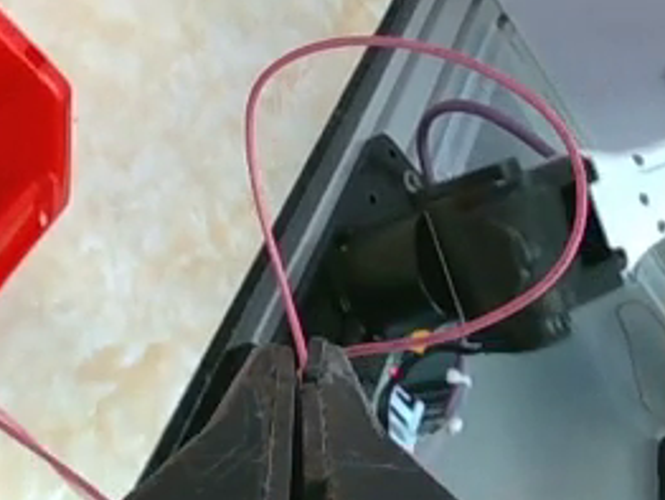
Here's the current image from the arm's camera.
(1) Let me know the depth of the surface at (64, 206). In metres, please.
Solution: around 0.385 metres
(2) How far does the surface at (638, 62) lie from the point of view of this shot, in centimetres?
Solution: around 77.8 centimetres
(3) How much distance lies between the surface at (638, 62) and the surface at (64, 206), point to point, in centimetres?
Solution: around 53.6 centimetres
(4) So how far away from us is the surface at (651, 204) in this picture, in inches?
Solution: around 19.4 inches
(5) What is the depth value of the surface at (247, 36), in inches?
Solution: around 21.4 inches
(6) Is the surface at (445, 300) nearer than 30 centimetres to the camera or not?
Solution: no
